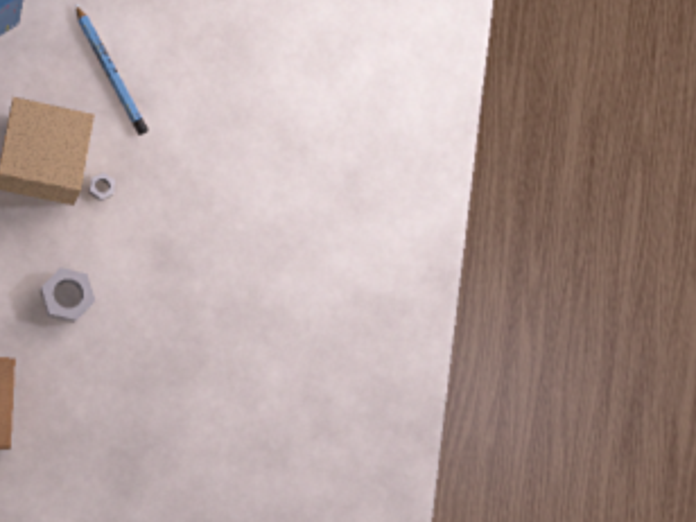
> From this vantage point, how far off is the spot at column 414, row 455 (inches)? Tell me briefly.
It's 47.5 inches away.
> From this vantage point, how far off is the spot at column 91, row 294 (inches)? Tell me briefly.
It's 44.6 inches away.
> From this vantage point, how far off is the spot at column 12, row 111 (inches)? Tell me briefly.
It's 43.6 inches away.
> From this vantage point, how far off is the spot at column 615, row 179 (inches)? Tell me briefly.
It's 88.6 inches away.
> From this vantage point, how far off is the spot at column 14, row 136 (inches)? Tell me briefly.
It's 43.5 inches away.
